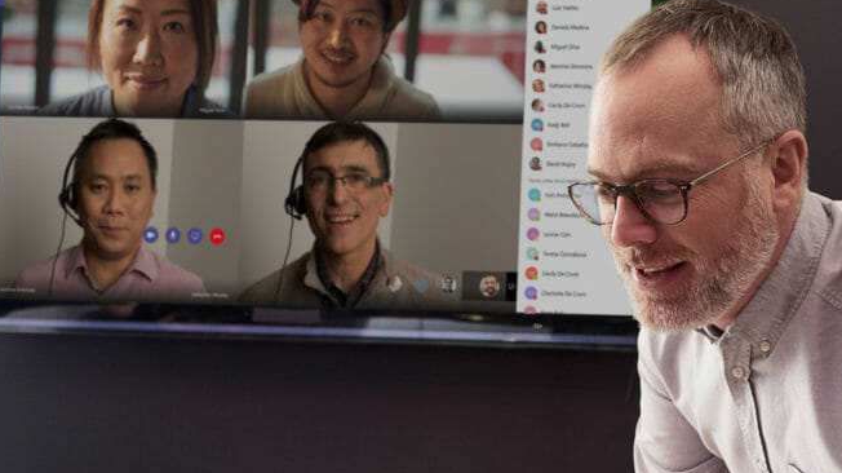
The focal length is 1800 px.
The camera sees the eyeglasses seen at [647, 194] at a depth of 1.88 m.
